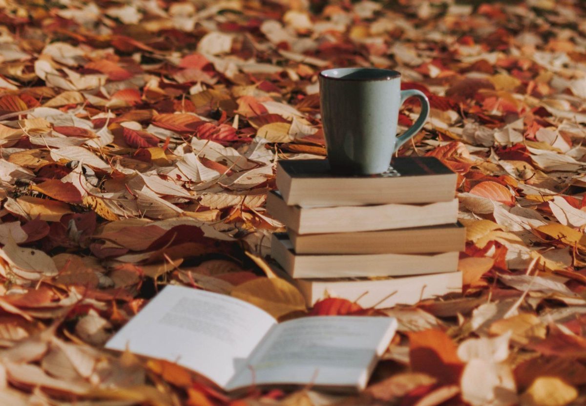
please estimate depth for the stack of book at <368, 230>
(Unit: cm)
113.3 cm
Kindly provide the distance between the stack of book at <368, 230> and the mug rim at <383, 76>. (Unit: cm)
15.8 cm
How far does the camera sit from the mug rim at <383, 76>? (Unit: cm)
113.4 cm
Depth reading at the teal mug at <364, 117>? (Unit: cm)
113.5 cm
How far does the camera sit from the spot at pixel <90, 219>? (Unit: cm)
127.7 cm
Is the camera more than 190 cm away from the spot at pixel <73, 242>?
no
